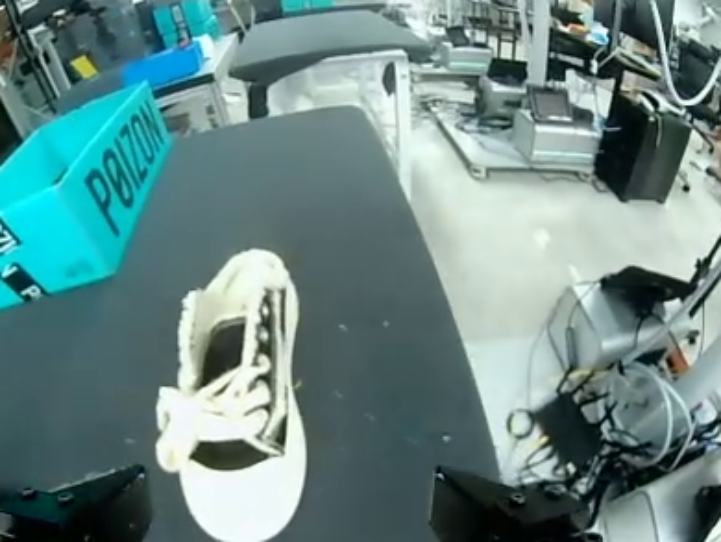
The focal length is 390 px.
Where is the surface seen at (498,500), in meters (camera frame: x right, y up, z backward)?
(0.033, -0.048, -0.072)

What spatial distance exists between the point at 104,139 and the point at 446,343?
20.51 inches

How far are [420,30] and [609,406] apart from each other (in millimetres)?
3327

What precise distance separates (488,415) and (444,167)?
1.329 m

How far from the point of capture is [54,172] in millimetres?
640

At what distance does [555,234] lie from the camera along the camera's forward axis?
1.570 m

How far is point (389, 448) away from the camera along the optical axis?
28.6 cm

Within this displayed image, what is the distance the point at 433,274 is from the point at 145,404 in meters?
0.323

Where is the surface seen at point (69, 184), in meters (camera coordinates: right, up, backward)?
(-0.334, 0.121, -0.364)

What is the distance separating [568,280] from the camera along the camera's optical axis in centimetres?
137.8

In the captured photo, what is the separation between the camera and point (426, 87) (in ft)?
8.970

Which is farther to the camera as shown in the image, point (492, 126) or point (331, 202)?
point (492, 126)

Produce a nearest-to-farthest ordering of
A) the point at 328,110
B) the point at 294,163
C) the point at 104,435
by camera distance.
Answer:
the point at 104,435
the point at 294,163
the point at 328,110

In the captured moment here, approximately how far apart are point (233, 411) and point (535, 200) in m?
1.824

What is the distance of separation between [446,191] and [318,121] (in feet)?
3.813

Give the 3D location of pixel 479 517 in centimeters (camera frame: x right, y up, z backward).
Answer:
(2.9, -5.2, -7.1)

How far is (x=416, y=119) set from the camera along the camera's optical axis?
234.5cm

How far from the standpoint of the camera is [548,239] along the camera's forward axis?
154.3 cm

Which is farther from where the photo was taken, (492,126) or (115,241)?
(492,126)

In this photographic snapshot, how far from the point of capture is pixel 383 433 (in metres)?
0.295

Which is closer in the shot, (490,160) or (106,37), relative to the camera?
(106,37)

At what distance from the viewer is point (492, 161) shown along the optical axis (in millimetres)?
1845

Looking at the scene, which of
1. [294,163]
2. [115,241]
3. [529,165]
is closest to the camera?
[115,241]
